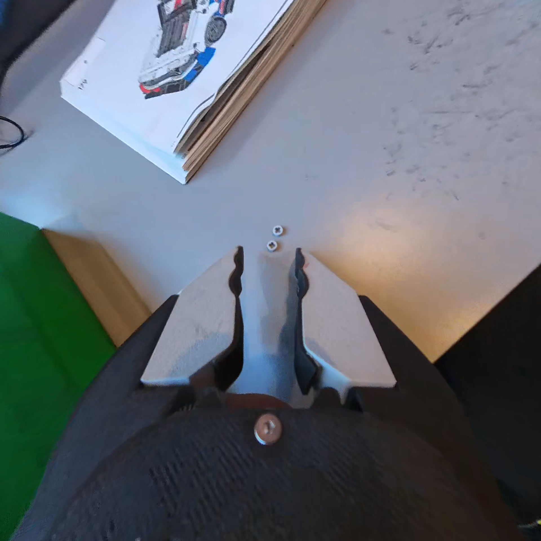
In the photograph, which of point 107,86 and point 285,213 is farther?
point 107,86

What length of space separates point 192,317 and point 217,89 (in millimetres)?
177

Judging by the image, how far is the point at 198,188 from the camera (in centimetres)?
19.1

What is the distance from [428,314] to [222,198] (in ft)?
0.554

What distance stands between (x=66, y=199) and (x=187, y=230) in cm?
13.5

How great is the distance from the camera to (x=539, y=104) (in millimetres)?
149

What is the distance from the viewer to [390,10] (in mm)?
181

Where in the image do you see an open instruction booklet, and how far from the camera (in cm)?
(175, 73), 19.7 cm

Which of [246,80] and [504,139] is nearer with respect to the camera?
[504,139]

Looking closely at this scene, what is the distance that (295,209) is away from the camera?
6.76 inches

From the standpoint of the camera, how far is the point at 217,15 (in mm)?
195

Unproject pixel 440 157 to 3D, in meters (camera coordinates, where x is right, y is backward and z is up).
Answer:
(0.117, -0.156, 0.078)

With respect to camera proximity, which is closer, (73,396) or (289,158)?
(73,396)

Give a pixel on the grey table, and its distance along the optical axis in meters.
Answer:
(395, 132), 0.166 meters

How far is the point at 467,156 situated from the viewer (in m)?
0.153

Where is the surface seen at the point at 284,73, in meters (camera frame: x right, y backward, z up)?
(0.012, -0.192, 0.166)

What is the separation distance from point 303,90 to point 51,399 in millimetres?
261

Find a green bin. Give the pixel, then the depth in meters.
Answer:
(35, 322), 0.138 meters

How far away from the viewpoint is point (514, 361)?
8.94 inches

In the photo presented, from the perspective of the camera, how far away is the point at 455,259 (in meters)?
0.145
